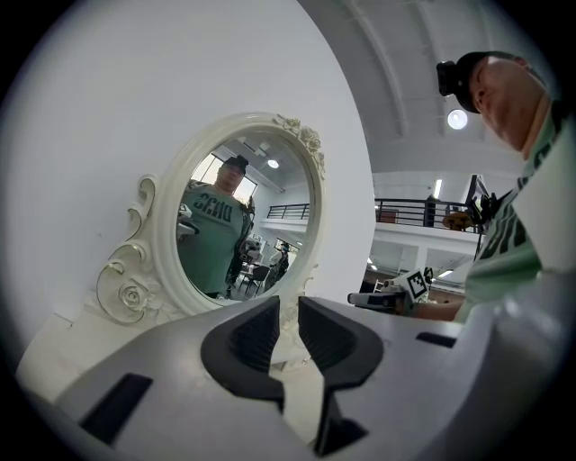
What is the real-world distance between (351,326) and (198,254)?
0.337 meters

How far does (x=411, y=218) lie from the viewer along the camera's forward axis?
2916 millimetres

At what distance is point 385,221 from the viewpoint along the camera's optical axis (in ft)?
10.586

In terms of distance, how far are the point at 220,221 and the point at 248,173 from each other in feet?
0.510

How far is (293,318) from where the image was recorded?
1.575 feet

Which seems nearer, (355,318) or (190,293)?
(355,318)

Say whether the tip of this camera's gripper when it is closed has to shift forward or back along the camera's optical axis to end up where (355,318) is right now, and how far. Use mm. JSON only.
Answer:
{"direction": "back", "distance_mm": 44}

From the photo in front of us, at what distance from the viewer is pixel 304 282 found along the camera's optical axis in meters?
0.531

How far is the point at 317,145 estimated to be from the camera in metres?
0.458

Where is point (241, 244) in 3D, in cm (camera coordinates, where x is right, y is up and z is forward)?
(-13.1, -3.9, 37.6)

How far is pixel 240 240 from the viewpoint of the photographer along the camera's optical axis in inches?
14.67

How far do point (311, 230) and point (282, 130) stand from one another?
386mm

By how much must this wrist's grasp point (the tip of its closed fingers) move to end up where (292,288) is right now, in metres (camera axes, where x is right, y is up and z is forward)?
(0.010, -0.163, 0.372)

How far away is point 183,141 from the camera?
0.689ft

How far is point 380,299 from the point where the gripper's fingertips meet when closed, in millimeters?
255

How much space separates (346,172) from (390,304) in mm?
741

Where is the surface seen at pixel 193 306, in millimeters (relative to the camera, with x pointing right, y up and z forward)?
(-219, -176, 253)

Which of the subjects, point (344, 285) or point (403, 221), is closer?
point (344, 285)

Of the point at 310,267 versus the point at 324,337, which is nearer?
the point at 324,337

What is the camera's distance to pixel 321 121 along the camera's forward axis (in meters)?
0.526

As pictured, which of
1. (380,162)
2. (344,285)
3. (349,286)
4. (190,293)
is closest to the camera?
(190,293)

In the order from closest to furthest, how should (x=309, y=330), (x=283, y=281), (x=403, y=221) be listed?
(x=309, y=330) < (x=283, y=281) < (x=403, y=221)

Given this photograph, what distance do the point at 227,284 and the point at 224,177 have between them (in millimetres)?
287

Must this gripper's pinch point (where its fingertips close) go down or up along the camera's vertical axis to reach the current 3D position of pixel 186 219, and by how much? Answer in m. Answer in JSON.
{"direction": "up", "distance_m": 0.079}

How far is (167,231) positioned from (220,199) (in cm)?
14.5

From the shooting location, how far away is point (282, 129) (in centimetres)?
36.5

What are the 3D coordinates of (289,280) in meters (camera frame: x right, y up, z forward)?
(0.008, -0.189, 0.495)
